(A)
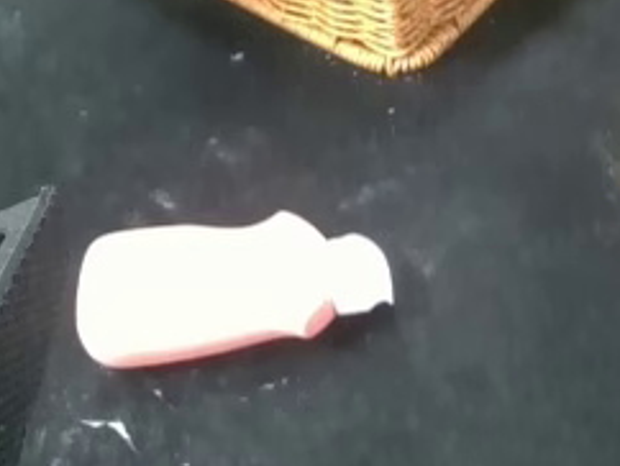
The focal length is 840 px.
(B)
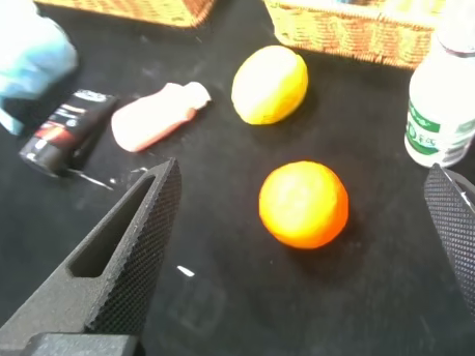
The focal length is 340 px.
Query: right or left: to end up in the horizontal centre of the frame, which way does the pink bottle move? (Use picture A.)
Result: right
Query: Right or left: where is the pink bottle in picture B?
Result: left
